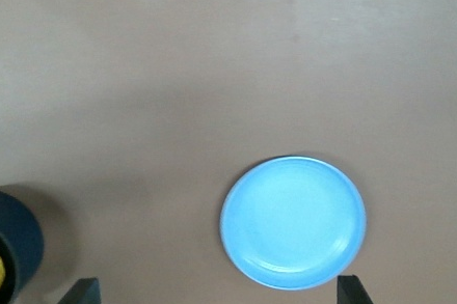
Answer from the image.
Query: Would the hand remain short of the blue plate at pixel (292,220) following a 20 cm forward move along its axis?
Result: yes
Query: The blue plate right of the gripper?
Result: yes
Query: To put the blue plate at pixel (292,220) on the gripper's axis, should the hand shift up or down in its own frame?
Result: down
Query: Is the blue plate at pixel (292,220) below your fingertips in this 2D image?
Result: no
